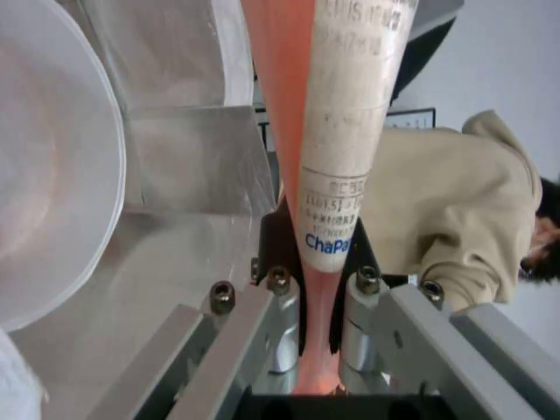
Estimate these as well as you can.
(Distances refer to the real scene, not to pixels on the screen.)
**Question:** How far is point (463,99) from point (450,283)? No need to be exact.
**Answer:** roughly 2.2 m

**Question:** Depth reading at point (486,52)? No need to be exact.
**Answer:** roughly 2.2 m

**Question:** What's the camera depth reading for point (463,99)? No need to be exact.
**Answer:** roughly 2.3 m

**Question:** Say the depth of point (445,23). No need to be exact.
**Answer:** roughly 1.2 m

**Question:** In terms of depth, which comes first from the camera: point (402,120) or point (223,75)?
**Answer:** point (223,75)

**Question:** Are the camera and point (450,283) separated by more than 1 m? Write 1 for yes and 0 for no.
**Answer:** 0

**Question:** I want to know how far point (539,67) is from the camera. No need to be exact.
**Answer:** roughly 2.1 m

